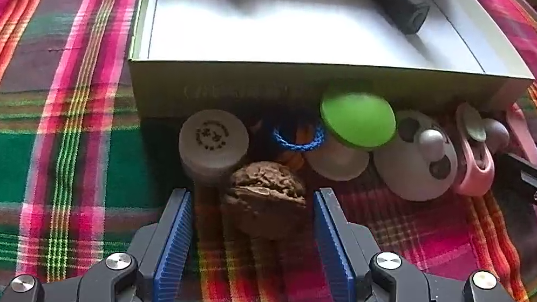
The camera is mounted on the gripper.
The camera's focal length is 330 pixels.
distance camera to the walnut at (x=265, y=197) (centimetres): 11.0
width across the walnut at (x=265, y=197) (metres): 0.028
